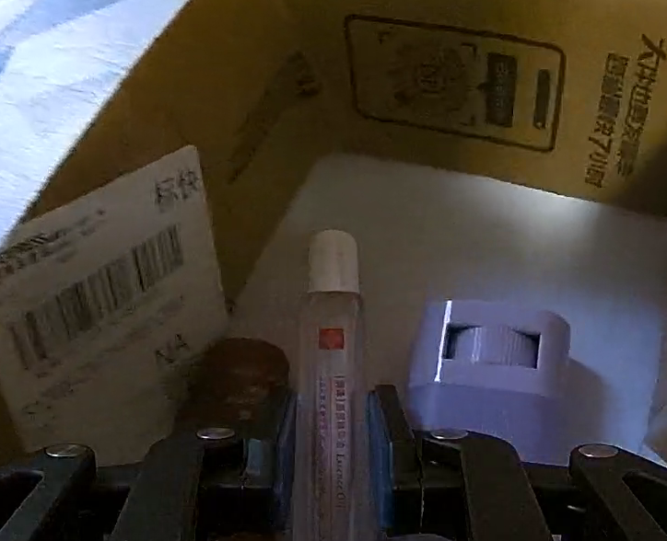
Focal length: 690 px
Input: Using depth, how far is the spot at (x=640, y=443) from the spot at (x=297, y=154)? (Unit: inches) Tell me briefly.
Output: Roughly 5.6 inches in a straight line.
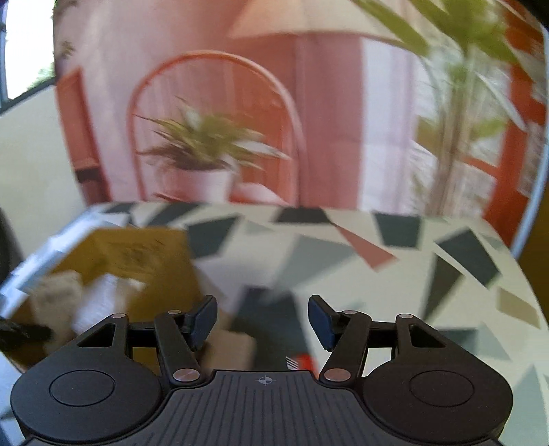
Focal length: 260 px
Input: Using depth, how far is the spot at (x=154, y=130) from the spot at (x=60, y=276)? (Unit: inches) Tell me briefly.
Output: Roughly 15.8 inches in a straight line.
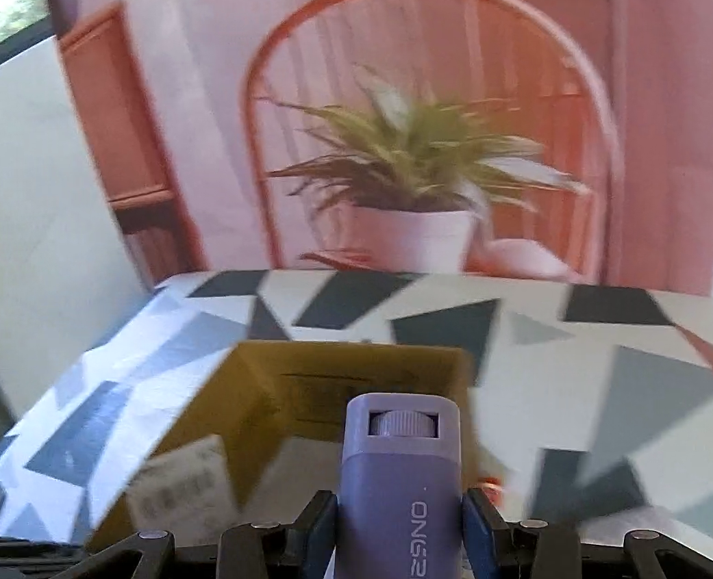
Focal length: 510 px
Input: Using depth, how far is the spot at (x=214, y=408) from the spot at (x=190, y=293)? (Unit: inches) Tell me briefly.
Output: Roughly 15.4 inches in a straight line.
